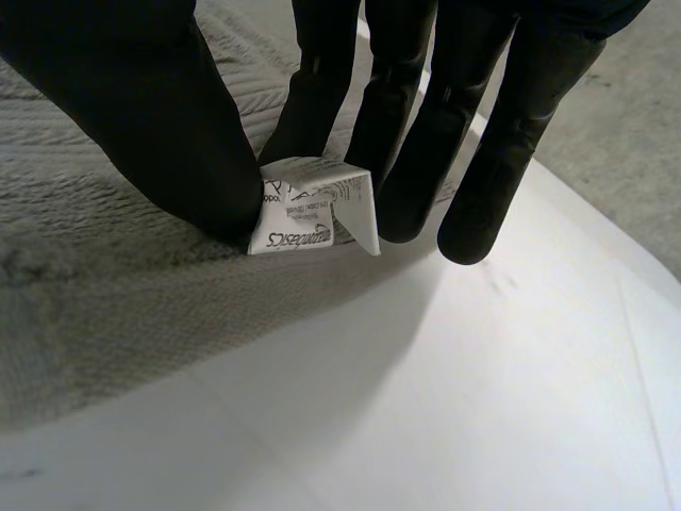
Who's closer to the camera, the surface at (408, 473) or the surface at (634, 211)? The surface at (408, 473), I think.
Who's closer to the camera, the towel near (97, 267) or the surface at (644, 49)? The towel near (97, 267), I think.
Who's closer to the camera, the surface at (400, 411) or the surface at (79, 422)? The surface at (79, 422), I think.
Quick check: how far is the towel near (97, 267) from the surface at (644, 49)? The distance is about 57.1 centimeters.
depth from camera for the surface at (18, 275) Estimated at 9.0 centimeters.
How far from the surface at (408, 473) is the surface at (79, 422)? It comes to 7.7 centimeters.
Would you say the surface at (335, 449) sits under 6 centimeters away from the camera? Answer yes or no. no
